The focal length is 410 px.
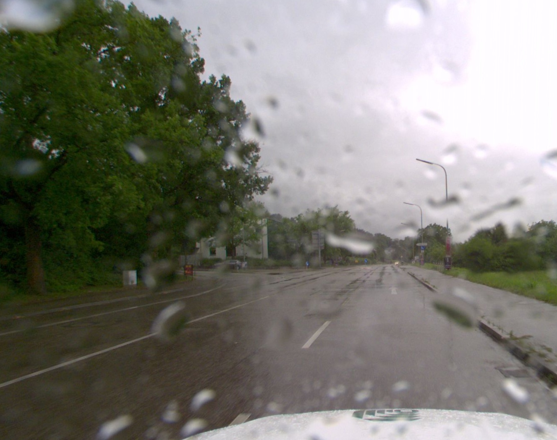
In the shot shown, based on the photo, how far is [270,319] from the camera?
416 inches

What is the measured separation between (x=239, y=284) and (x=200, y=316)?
48.1 ft

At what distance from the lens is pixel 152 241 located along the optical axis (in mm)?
31474

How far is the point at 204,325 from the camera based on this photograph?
9964 millimetres

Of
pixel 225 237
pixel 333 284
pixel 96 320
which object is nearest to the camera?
pixel 96 320

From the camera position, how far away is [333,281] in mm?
26120

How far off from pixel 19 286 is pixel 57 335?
12695 mm

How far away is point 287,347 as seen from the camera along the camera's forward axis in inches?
279

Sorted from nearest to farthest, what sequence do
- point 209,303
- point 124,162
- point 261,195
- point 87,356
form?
1. point 87,356
2. point 209,303
3. point 124,162
4. point 261,195

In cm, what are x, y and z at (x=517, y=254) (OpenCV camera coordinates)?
(4611, 624, 7013)

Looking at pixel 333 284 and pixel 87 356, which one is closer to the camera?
pixel 87 356

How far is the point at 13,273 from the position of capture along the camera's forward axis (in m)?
21.9

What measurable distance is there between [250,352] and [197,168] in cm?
2407

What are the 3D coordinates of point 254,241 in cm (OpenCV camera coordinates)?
(-330, 376, 7489)

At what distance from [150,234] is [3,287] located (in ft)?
40.4

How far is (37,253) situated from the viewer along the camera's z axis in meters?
20.5

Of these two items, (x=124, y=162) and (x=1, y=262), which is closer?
(x=124, y=162)

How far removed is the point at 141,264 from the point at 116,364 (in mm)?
27469

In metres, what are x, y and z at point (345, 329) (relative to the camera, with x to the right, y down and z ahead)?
(1.46, 2.30, 8.47)

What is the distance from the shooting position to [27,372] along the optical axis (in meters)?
6.58

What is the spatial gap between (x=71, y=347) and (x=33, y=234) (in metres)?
13.8

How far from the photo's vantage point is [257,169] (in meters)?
31.3

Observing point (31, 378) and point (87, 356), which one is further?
point (87, 356)
